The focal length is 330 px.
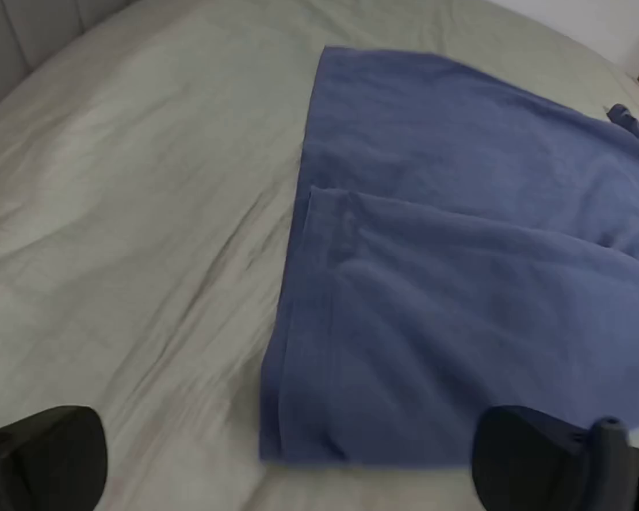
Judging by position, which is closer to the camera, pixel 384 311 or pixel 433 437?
pixel 433 437

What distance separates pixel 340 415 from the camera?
0.433ft

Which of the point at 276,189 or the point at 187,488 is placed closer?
the point at 187,488

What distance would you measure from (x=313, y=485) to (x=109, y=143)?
0.272 metres

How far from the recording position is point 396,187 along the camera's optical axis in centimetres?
21.4

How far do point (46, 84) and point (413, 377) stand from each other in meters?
0.500

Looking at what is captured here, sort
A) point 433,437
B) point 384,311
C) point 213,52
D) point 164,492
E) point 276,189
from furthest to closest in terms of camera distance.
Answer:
point 213,52, point 276,189, point 384,311, point 433,437, point 164,492

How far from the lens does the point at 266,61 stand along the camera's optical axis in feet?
0.968

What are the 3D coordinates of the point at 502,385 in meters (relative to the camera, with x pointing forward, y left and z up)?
(0.145, -0.096, -0.066)

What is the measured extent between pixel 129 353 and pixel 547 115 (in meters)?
0.456

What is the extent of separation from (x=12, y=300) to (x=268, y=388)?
170 mm

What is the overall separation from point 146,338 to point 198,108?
0.643 feet

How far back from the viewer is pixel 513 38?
0.468 meters

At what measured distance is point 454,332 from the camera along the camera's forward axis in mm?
158

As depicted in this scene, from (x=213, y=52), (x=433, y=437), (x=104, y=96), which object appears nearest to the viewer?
(x=433, y=437)

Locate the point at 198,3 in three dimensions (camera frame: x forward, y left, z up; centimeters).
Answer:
(42.2, 19.5, 43.3)

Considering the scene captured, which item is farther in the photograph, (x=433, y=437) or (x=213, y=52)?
(x=213, y=52)

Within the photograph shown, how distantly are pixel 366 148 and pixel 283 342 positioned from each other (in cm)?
15.5

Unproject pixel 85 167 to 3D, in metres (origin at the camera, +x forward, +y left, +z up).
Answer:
(0.203, 0.179, 0.069)

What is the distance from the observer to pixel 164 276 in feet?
0.535

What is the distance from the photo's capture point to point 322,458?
0.123 metres

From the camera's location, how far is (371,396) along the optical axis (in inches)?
5.44

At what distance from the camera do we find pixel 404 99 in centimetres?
27.6
